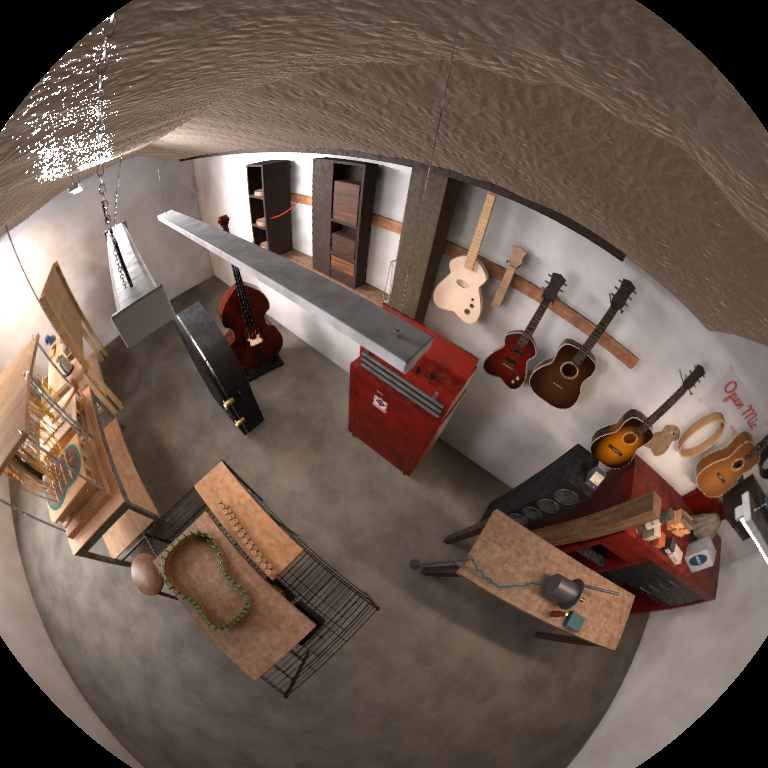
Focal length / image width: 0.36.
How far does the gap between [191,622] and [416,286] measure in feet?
10.660

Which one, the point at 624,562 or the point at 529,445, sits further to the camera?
the point at 529,445

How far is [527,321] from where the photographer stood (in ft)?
4.905

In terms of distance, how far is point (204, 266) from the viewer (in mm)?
3986

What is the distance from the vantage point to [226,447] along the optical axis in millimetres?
2424

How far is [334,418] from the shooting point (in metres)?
2.809

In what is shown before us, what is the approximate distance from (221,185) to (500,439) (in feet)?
14.424

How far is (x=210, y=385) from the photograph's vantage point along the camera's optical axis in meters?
2.183

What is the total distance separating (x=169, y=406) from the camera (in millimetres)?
2572

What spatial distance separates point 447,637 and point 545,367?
226.4 centimetres

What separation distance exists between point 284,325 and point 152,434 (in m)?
2.227

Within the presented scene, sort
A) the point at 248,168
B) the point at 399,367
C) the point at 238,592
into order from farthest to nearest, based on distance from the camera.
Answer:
the point at 248,168 → the point at 238,592 → the point at 399,367

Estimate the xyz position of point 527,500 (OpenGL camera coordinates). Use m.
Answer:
(0.984, -0.799, -1.609)

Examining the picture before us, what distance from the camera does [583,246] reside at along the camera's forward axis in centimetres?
101.6

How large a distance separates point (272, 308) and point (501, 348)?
3.064m

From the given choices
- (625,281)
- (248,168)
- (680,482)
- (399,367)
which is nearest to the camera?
(399,367)

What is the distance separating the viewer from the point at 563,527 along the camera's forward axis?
1.495 metres

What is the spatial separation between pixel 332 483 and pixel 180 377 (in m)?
2.360

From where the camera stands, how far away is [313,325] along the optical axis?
3.072 metres

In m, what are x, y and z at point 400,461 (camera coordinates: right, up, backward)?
(0.142, -0.667, -2.317)

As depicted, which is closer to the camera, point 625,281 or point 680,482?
point 625,281

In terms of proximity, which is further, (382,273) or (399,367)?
(382,273)

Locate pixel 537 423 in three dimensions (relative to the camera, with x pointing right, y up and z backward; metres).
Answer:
(1.172, -0.301, -1.877)
